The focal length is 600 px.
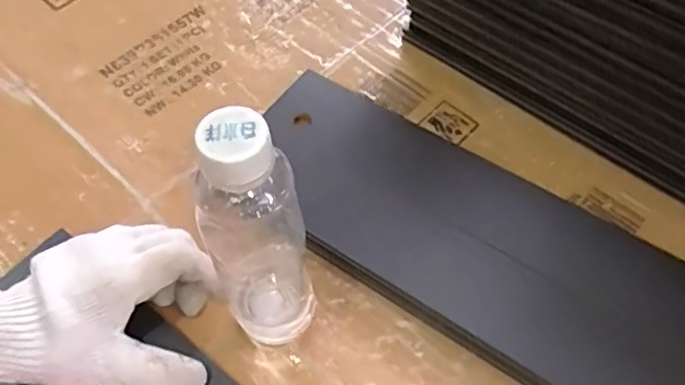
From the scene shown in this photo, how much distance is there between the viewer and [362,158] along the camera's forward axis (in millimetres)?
553

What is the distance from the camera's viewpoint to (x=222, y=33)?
0.552 m

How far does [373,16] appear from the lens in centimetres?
55.4

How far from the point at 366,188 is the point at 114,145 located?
8.94 inches

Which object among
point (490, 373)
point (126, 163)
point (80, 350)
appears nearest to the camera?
point (80, 350)

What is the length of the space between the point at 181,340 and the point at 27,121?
23.7 centimetres

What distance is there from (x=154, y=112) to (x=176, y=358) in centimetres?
22.8

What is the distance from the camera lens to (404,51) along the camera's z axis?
1.761 ft

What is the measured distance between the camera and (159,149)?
0.485 metres

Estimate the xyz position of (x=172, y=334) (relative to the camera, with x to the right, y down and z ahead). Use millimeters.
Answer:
(-110, 92, 390)

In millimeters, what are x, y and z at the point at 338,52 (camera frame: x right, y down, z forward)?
(-4, -124, 533)

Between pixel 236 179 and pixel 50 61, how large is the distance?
0.358 m

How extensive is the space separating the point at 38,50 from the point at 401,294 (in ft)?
1.259

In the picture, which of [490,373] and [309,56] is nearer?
[490,373]

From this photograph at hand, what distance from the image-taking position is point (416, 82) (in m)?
0.517

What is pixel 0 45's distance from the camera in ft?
1.764

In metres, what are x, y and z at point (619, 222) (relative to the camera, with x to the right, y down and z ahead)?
(0.204, 0.022, 0.444)

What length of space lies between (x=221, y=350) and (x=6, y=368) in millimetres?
125

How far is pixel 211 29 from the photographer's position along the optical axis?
1.820 ft

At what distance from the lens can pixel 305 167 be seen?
0.545 meters

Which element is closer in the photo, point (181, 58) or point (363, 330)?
point (363, 330)

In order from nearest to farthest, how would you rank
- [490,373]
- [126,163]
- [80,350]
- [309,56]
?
[80,350], [490,373], [126,163], [309,56]

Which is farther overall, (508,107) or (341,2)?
(341,2)
